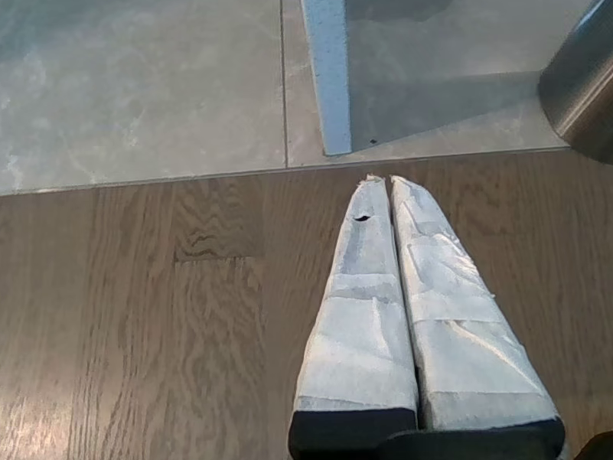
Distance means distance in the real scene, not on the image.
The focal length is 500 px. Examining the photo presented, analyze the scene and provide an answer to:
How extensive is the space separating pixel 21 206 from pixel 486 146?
2.415 ft

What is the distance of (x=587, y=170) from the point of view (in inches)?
29.18

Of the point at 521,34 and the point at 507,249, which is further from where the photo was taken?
the point at 521,34

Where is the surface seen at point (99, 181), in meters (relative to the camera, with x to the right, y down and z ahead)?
(-0.327, -0.077, 0.811)

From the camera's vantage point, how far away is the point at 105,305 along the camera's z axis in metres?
0.74

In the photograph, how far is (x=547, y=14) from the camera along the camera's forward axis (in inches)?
33.29

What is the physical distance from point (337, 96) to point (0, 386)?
0.61m

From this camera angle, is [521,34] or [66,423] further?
[521,34]

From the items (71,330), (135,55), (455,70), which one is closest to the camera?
(71,330)

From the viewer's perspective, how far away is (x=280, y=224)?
2.488 feet

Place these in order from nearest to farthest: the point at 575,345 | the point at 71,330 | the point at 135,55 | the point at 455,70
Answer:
1. the point at 575,345
2. the point at 71,330
3. the point at 455,70
4. the point at 135,55

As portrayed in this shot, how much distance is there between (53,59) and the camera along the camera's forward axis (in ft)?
2.97

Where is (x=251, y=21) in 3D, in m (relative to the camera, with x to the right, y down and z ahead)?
(-0.099, -0.376, 0.899)

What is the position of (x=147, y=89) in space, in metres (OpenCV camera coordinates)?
(-0.271, -0.240, 0.866)

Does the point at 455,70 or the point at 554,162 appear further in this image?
the point at 455,70

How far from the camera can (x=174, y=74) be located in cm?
87.1

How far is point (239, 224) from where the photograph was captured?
76.4 centimetres

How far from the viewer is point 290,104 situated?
830 millimetres

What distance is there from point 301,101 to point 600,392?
0.62 meters

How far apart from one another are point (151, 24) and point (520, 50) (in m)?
0.66

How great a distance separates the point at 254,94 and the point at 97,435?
557mm

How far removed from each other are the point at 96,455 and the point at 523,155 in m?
0.74

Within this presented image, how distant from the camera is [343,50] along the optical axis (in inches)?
21.75
